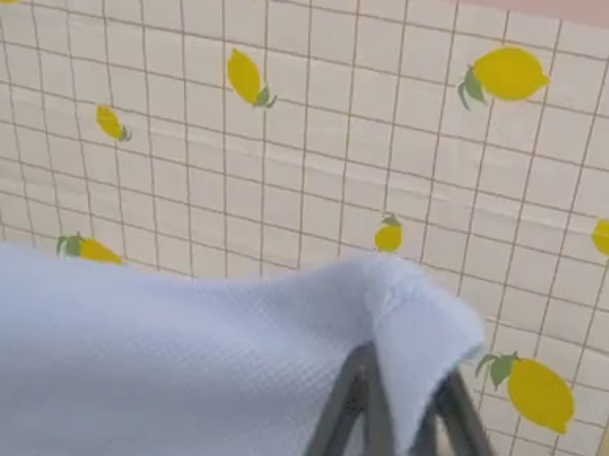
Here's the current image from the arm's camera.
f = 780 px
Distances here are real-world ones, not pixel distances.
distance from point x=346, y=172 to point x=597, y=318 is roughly 31.3 cm
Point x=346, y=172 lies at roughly 86.0 cm from the camera.
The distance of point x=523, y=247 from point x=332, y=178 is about 22.1 cm.
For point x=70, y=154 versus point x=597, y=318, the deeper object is point x=70, y=154.
